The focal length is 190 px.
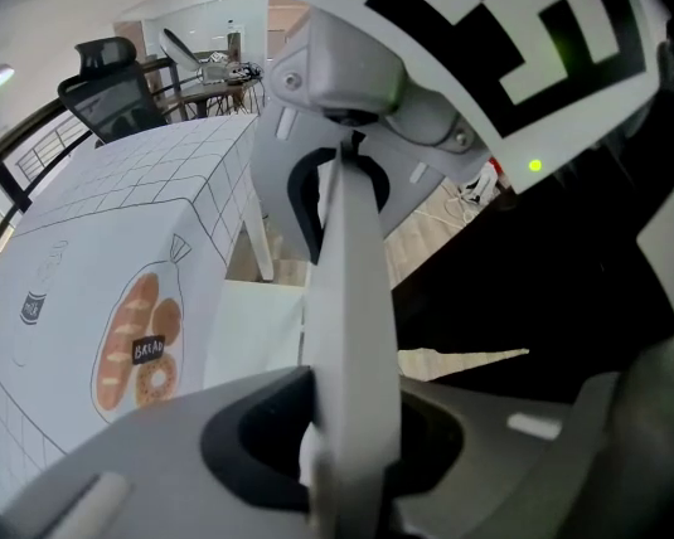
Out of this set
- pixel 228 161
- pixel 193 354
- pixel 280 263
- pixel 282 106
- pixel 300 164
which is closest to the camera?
pixel 282 106

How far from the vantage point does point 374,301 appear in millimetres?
84

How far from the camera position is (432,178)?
8.8 cm

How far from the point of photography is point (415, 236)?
51.07 inches

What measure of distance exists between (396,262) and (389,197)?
1099 mm

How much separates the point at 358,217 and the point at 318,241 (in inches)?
1.59

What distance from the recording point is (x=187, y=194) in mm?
192

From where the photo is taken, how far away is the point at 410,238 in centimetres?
127.7

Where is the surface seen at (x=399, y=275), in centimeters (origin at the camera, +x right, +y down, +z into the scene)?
(37.3, 3.3, 110.1)

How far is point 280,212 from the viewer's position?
0.350 feet

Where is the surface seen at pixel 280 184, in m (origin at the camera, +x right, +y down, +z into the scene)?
(-0.029, -0.045, 0.091)

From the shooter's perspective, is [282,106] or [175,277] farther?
[175,277]

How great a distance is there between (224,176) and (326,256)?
0.279m

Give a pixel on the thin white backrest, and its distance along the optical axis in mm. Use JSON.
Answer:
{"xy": [352, 304], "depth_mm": 81}

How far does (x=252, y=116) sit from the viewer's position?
362mm

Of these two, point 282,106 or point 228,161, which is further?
point 228,161

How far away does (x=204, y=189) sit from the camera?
218 mm

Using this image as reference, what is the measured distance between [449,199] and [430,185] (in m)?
1.995
